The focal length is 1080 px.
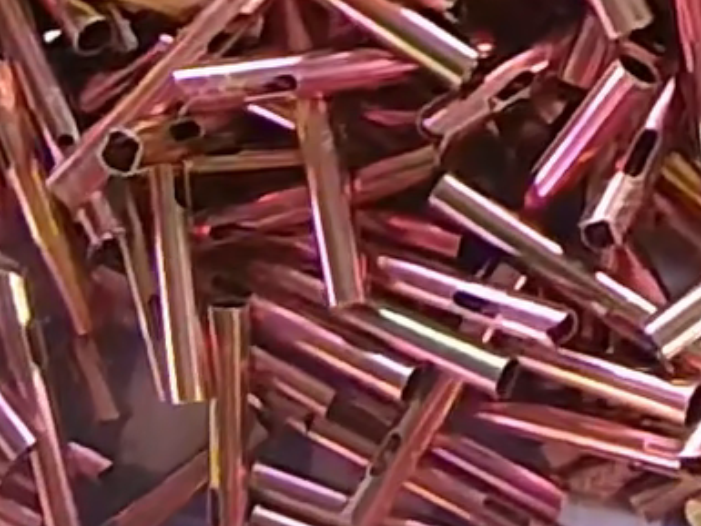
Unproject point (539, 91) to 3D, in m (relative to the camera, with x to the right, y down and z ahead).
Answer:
(0.050, -0.044, 0.290)

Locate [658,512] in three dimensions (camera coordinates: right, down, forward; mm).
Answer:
(84, 68, 291)

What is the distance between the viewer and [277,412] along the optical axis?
326mm

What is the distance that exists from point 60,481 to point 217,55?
0.134m

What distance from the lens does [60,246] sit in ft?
1.042

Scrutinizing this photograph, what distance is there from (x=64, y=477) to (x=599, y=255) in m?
0.168

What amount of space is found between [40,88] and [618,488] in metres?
0.192

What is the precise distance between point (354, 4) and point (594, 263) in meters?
0.091

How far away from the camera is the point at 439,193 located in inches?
11.13

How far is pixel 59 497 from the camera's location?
31.8cm

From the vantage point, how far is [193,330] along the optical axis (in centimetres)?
29.8

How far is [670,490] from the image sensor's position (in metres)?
0.290

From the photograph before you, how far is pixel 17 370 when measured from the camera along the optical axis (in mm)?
316

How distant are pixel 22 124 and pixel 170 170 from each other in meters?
0.043

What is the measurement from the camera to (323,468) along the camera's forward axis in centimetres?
31.8

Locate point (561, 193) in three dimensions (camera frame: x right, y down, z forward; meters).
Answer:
(0.055, -0.017, 0.285)

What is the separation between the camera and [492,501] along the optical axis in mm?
301
